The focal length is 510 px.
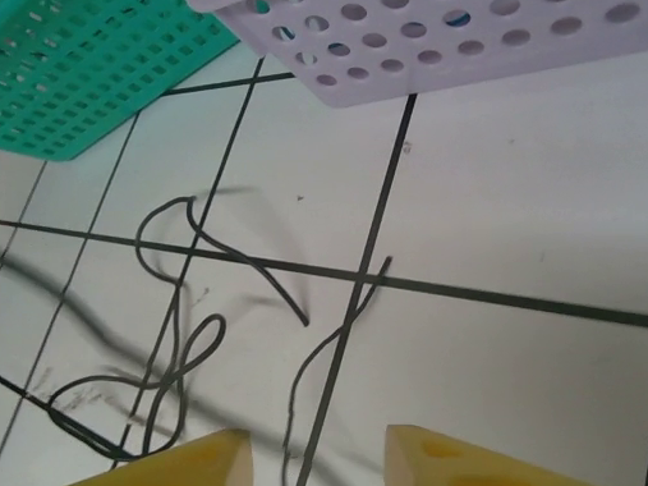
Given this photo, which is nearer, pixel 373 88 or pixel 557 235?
pixel 557 235

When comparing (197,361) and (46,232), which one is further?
(46,232)

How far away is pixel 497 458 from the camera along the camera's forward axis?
0.244ft

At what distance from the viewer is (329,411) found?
0.179 m

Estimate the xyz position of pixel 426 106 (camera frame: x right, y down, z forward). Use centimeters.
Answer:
(4.1, -5.5, 20.8)

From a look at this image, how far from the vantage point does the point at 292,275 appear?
0.694 ft

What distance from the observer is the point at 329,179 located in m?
0.221

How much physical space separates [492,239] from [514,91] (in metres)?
0.058

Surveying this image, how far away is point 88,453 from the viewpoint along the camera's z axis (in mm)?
236

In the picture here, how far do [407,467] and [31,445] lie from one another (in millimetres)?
267

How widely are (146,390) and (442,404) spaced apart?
0.142 m

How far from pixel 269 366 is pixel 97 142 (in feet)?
0.757

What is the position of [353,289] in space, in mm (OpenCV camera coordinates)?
(11, 18, 194)

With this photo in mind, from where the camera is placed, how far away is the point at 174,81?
1.014 feet

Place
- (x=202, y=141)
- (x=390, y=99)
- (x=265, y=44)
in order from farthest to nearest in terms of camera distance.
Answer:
1. (x=202, y=141)
2. (x=390, y=99)
3. (x=265, y=44)

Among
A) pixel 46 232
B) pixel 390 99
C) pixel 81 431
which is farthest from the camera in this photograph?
pixel 46 232

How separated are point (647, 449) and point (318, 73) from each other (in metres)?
0.167

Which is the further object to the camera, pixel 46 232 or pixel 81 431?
pixel 46 232

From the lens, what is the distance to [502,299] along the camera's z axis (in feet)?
0.534

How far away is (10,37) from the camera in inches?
9.25

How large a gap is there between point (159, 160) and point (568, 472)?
255 millimetres

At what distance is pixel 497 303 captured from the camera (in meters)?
0.163

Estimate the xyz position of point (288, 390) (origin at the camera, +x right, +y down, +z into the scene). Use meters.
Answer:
(-0.014, 0.057, 0.191)
